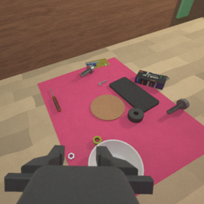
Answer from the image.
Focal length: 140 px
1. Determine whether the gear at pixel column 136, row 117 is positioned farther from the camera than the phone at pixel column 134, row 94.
no
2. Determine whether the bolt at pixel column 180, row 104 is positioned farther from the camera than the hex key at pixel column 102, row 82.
no
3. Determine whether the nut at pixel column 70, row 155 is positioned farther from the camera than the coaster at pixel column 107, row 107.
no
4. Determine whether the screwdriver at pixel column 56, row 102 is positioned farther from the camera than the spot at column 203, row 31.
no
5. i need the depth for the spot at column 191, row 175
~29.1 centimetres
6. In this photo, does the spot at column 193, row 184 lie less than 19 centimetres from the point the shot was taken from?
no
